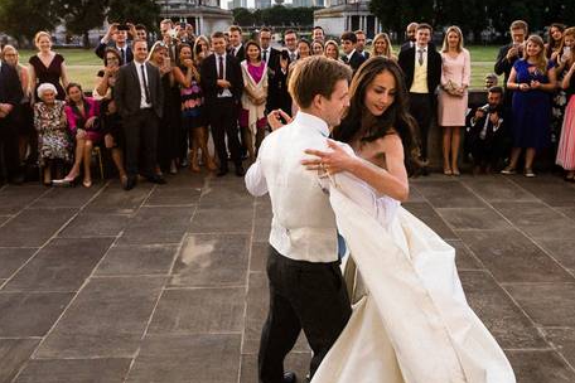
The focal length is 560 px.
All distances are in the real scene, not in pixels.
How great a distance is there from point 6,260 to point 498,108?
6736 millimetres

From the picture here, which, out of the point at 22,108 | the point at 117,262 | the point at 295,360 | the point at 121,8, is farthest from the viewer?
the point at 121,8

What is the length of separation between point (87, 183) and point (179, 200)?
1632 mm

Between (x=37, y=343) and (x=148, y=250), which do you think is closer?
(x=37, y=343)

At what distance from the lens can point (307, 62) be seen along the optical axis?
238 cm

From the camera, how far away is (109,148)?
8.01 metres

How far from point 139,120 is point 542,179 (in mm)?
5775

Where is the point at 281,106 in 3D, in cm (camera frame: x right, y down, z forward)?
(-9, -138, 882)

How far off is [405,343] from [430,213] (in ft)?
14.8

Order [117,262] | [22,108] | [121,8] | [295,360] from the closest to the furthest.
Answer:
[295,360] < [117,262] < [22,108] < [121,8]

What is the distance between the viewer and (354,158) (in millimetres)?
2165

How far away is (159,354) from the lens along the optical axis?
3.72 meters

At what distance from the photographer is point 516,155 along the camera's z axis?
8374mm

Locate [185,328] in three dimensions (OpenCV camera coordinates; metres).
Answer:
(-0.72, 0.96, 4.03)

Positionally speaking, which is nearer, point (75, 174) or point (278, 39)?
point (75, 174)

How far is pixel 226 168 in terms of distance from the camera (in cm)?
850

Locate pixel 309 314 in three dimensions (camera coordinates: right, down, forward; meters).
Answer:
(0.10, 0.55, 2.57)

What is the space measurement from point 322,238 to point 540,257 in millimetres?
3550

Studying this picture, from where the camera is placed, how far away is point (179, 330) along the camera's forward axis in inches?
158

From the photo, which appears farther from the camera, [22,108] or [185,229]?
[22,108]

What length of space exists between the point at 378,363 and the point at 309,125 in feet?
3.31

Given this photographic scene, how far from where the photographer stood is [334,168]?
2142mm

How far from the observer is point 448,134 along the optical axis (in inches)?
327
